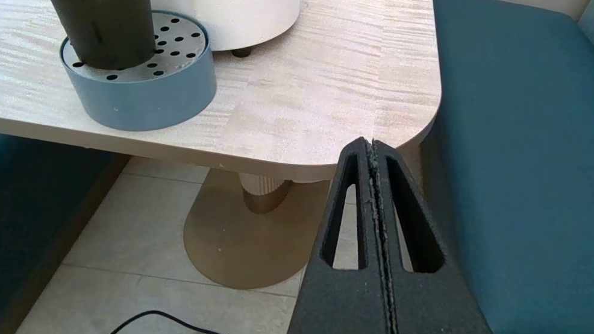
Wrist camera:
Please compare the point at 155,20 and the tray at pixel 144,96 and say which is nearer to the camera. I'd say the tray at pixel 144,96.
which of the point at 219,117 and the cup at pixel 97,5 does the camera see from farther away The point at 219,117 lies farther out.
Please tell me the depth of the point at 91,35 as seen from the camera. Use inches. It's about 12 inches away.
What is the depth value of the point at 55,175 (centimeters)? Around 96 centimeters.
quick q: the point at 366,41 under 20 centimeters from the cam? nope
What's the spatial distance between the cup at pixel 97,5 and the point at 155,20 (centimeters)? Roughly 10 centimeters in a straight line.
